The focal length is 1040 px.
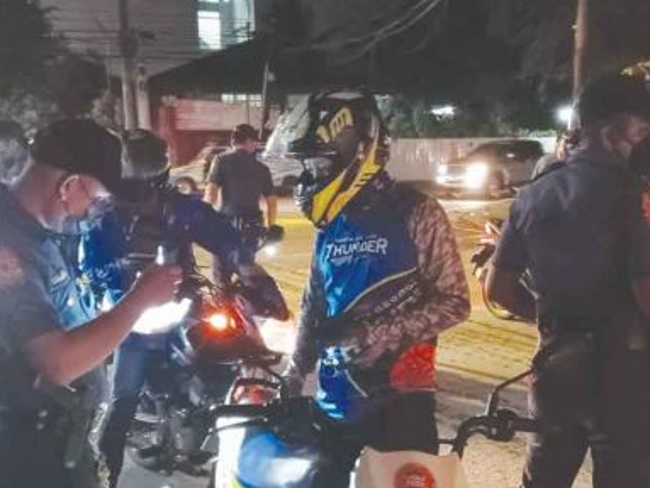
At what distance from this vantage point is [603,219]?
3.37 m

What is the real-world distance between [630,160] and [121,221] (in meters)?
2.86

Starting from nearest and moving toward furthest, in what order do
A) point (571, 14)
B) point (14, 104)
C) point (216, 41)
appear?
point (571, 14) < point (14, 104) < point (216, 41)

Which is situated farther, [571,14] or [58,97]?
[58,97]

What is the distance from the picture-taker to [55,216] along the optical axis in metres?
2.92

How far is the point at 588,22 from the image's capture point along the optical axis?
1455 cm

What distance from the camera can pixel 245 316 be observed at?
557 cm

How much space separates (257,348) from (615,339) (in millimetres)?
2450

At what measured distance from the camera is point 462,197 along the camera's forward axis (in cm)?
2805

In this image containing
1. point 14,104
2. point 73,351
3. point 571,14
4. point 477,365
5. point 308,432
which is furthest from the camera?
point 14,104

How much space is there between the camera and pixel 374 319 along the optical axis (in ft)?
11.4

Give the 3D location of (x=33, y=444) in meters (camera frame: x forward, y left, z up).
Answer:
(2.86, 0.81, -0.56)

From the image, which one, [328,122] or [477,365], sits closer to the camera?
[328,122]

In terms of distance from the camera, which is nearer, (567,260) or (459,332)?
(567,260)

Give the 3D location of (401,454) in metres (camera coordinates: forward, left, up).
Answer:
(2.47, -0.18, -0.51)

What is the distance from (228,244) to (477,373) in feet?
9.68

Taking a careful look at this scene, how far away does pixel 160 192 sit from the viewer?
5.64 m

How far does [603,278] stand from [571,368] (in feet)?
1.06

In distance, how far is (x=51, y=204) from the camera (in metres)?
2.91

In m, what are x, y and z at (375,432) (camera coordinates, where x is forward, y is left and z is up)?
(3.42, -0.17, -0.63)

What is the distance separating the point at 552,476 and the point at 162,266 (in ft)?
5.27

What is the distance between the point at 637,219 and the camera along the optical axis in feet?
10.9

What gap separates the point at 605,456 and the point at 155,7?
5964 centimetres
